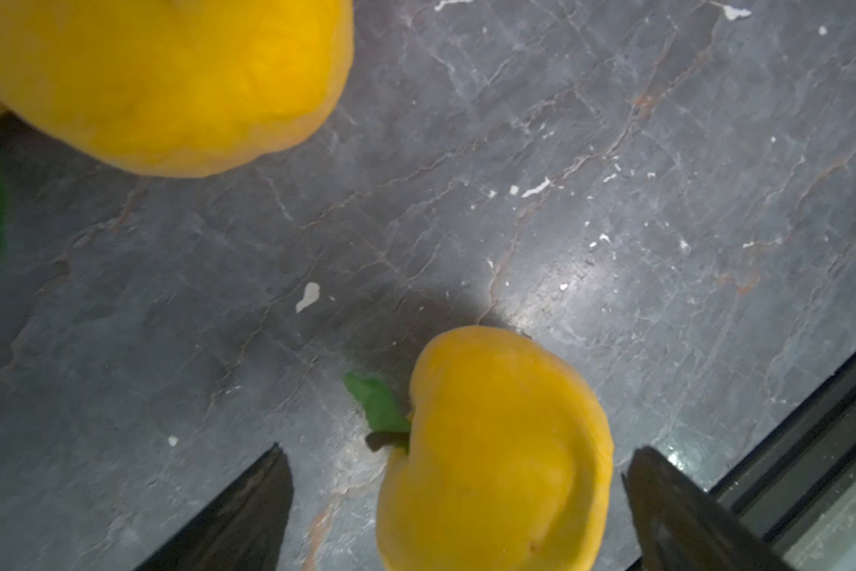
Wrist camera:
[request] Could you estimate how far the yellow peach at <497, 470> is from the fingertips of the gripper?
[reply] 10 mm.
